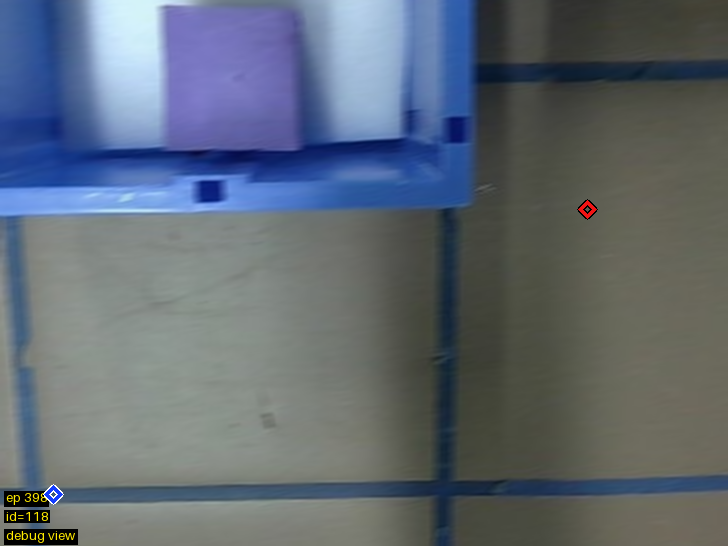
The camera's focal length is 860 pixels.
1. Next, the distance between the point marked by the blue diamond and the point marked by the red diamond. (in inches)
roughly 13.8 in
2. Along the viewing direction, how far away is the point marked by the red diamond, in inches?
roughly 18.9 in
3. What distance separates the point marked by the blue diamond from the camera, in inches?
roughly 19.9 in
